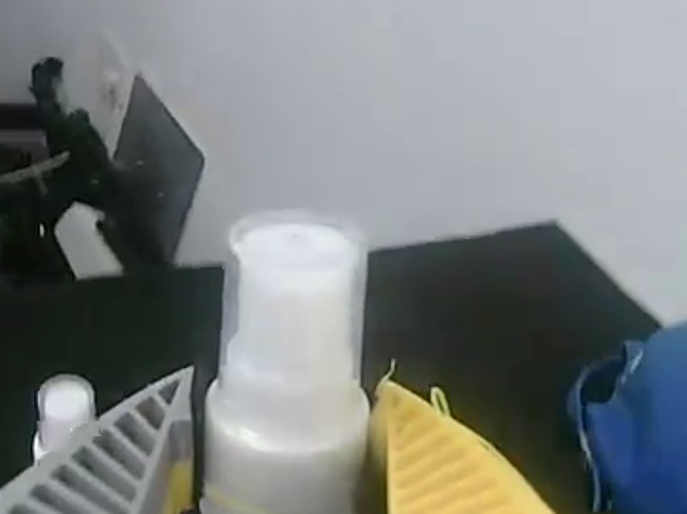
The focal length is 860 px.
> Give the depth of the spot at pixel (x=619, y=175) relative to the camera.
73 centimeters
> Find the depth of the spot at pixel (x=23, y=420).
46 centimeters
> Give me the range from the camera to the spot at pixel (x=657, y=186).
71 centimeters
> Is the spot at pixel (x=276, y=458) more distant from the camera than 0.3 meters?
No
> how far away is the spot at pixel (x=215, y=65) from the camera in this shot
125 centimeters
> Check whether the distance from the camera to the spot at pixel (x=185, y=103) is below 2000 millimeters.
Yes
